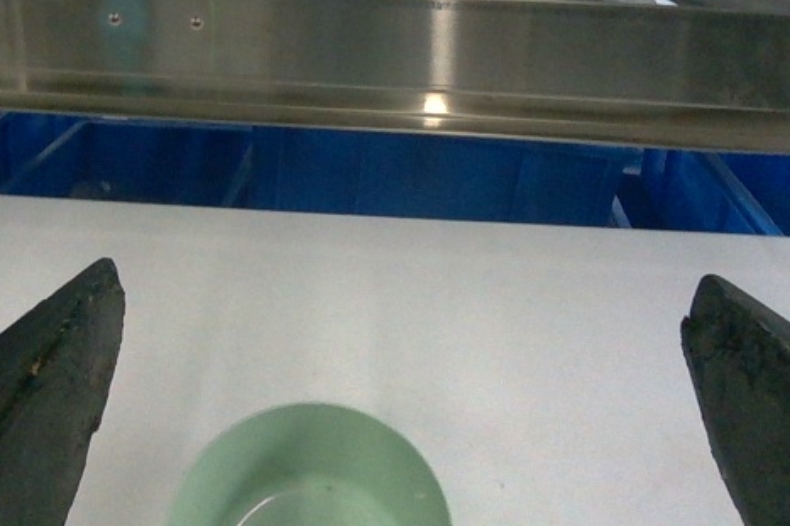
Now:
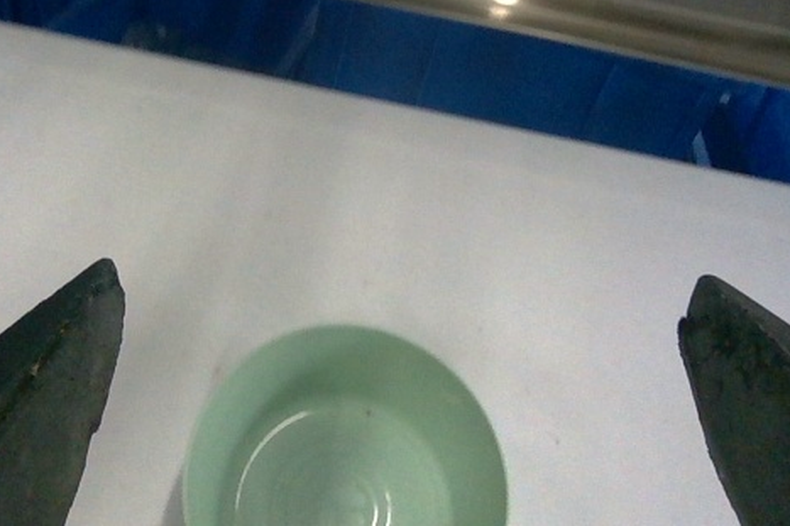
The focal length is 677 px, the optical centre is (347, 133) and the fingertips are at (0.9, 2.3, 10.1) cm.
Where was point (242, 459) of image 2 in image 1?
out of view
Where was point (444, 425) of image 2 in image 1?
[397, 486]
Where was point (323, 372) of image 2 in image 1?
[283, 456]
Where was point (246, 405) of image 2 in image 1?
[214, 495]
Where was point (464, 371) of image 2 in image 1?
[412, 437]
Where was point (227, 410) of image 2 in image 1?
[196, 499]
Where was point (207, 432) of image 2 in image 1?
[178, 520]
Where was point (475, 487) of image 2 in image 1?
out of view
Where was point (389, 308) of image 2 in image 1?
[336, 391]
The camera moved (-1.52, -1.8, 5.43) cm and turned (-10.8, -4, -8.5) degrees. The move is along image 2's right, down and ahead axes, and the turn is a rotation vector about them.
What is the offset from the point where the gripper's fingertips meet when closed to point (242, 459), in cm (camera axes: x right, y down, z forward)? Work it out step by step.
In image 1: out of view, so can't triangulate
Depth ≈ 28.2 cm
Right of the camera = (x - centre x) × depth / focal length = (242 - 347) × 28.2 / 677 = -4.4 cm
Down from the camera = (y - centre y) × depth / focal length = (459 - 133) × 28.2 / 677 = 13.6 cm
Offset = (right, down, depth) - fingertips = (-4.4, 13.6, 28.2) - (0.9, 2.3, 10.1) = (-5.3, 11.3, 18.1) cm
If I closed now, would that point be between the fingertips? no
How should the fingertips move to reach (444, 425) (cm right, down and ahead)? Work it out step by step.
In image 1: (397, 486)
Lens distortion: small
Without the rotation = (397, 486) rotated by (10.8, 4, 8.5) degrees = (399, 345)
Disparity in y = 345 - 425 = -80 px
Pixels from centre = 345 - 133 = 212 px
Depth = (focal length × move down - pixels from centre × move ahead) / disparity = (677 × (-1.8) - 212 × 5.43) / (-80) = (-1218.6 - 1151.16) / (-80) = -2369.76 / (-80) = 29.6 cm
Right of the camera = (x - centre x) × depth / focal length = (444 - 347) × 29.6 / 677 = 4.2 cm
Down from the camera = (y - centre y) × depth / focal length = (425 - 133) × 29.6 / 677 = 12.8 cm
Offset = (right, down, depth) - fingertips = (4.2, 12.8, 29.6) - (0.9, 2.3, 10.1) = (3.3, 10.5, 19.5) cm
If I closed now, would that point be between the fingertips? no
